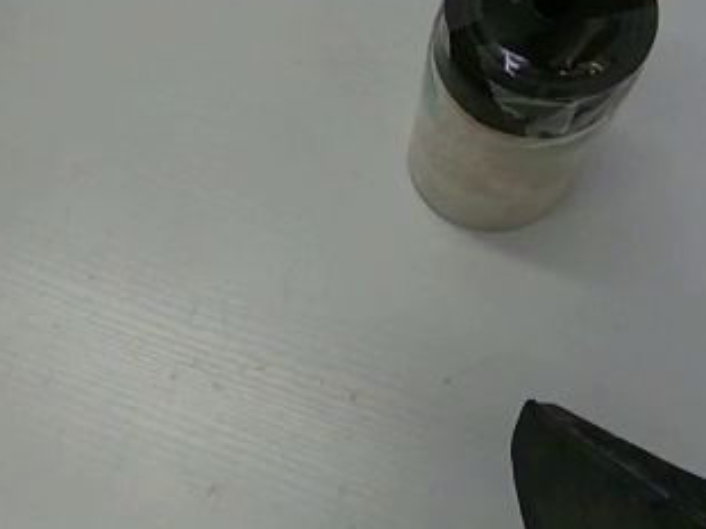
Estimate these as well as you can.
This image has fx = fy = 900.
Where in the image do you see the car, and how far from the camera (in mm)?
I'd need a view that shows the car, and this one doesn't.
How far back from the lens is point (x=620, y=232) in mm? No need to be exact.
363 mm.
